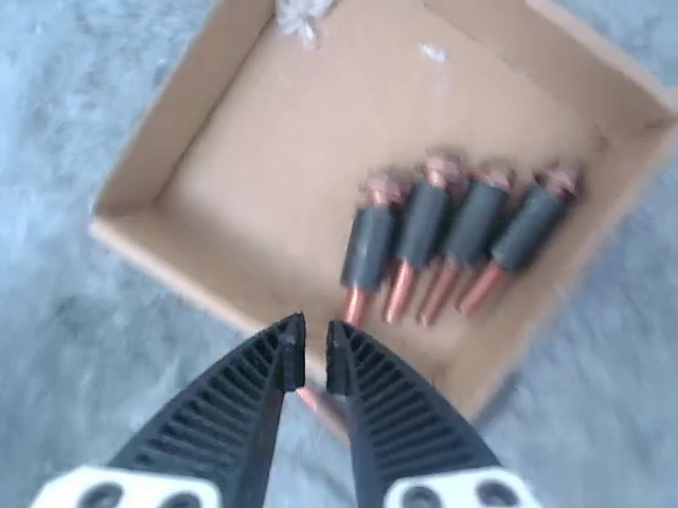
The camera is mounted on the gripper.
Query: Distance, the cardboard box @ (287, 139) to the copper bolt @ (366, 254)? Report lengths in millimetres. A rough figure will do. Reply in plain English.
Result: The distance of the cardboard box @ (287, 139) from the copper bolt @ (366, 254) is about 69 millimetres.
Query: What's the camera depth reading for the cardboard box @ (287, 139)? Report lengths in millimetres. A rough figure will do. Reply in plain English.
Result: From the viewpoint of this photo, the cardboard box @ (287, 139) is 234 millimetres away.
Query: Please tell me the depth of pixel (398, 291) as seen from the camera. Report lengths in millimetres. A rough figure will do. Reply in plain English.
Result: Looking through the camera, pixel (398, 291) is about 229 millimetres away.
Query: If I'm looking through this camera, how far away is the copper bolt @ (366, 254)? Report lengths in millimetres. A rough figure will do. Reply in plain English.
Result: The copper bolt @ (366, 254) sits 221 millimetres from the camera.
Query: Find the distance between pixel (291, 406) and the camera. Report lengths in millimetres. A rough figure will do. Reply in plain English.
Result: The picture puts pixel (291, 406) at a depth of 237 millimetres.
Query: Can you tell how far pixel (475, 57) is from the camera? Report lengths in millimetres. A rough figure will do. Reply in plain English.
Result: Pixel (475, 57) lies at roughly 230 millimetres from the camera.
